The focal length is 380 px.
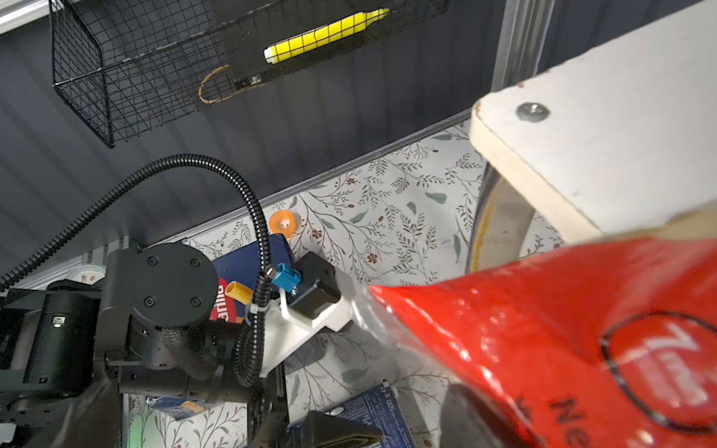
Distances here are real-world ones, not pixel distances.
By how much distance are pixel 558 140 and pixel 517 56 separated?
58.6 cm

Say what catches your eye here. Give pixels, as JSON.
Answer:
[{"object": "red pack", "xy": [606, 357]}]

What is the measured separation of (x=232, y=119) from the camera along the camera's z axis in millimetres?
536

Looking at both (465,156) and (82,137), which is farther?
(465,156)

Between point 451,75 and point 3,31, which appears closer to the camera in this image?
point 3,31

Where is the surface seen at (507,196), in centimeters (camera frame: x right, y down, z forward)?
(7.0, -1.4, 20.5)

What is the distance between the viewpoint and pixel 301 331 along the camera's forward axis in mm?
282

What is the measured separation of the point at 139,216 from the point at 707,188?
648 millimetres

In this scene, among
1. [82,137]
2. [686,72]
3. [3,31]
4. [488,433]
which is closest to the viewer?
[488,433]

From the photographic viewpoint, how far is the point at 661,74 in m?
0.179

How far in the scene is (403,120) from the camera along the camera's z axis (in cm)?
68.3

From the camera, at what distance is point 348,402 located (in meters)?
0.419

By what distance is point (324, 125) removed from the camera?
2.021 feet

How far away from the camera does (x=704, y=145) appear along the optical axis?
0.157 metres

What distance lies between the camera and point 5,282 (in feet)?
0.701

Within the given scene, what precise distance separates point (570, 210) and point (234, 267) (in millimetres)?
405

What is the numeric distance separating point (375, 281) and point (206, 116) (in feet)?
1.062

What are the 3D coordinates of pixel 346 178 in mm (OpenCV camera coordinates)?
(-25, -73, 633)
